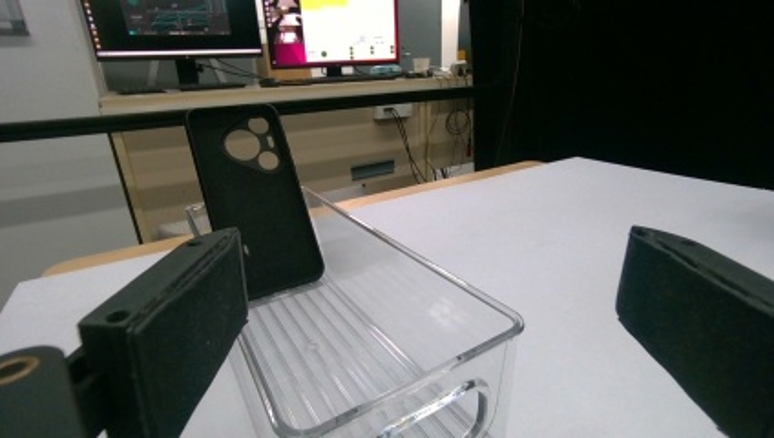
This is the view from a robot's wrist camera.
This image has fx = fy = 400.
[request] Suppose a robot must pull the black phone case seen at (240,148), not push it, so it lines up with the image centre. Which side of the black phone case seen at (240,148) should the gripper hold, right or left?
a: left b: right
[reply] b: right
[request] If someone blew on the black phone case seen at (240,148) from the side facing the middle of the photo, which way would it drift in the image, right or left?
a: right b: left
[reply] b: left
